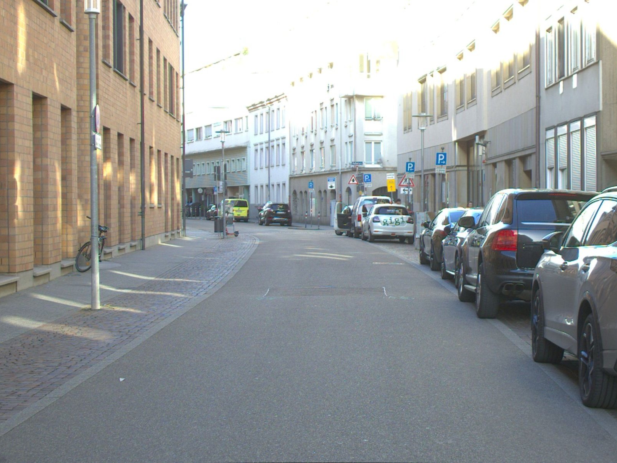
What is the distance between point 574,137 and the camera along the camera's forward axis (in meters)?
30.4

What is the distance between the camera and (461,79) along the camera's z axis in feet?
177

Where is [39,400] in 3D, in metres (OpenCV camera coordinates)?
(-2.10, 1.31, 10.33)

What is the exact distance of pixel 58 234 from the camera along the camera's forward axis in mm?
25124

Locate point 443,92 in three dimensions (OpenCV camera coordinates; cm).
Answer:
(597, -611, 5831)

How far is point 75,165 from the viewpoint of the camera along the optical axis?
27964mm

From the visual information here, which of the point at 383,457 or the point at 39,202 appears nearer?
the point at 383,457

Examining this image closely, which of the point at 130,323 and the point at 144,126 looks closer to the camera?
the point at 130,323

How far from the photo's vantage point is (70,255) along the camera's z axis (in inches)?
1034

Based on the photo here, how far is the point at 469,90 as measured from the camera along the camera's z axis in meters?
51.4

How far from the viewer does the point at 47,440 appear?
8486mm

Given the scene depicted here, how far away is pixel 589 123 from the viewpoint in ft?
92.7

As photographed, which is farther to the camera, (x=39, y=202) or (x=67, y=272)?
(x=67, y=272)

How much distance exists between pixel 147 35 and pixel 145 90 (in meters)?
1.85

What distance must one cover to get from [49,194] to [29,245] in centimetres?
309

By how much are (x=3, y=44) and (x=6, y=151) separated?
1596 millimetres

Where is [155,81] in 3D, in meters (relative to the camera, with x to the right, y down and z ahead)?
(-4.89, -4.75, 42.26)

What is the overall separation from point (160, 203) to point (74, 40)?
61.5 feet

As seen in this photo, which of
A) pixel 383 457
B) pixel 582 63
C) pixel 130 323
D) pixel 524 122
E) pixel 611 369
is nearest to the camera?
pixel 383 457

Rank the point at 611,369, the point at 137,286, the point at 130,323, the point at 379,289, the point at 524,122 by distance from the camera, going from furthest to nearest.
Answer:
the point at 524,122 > the point at 137,286 > the point at 379,289 > the point at 130,323 > the point at 611,369

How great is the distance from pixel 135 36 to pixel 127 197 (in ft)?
17.8

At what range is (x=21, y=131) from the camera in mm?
22081

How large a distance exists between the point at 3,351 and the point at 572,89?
1949 cm
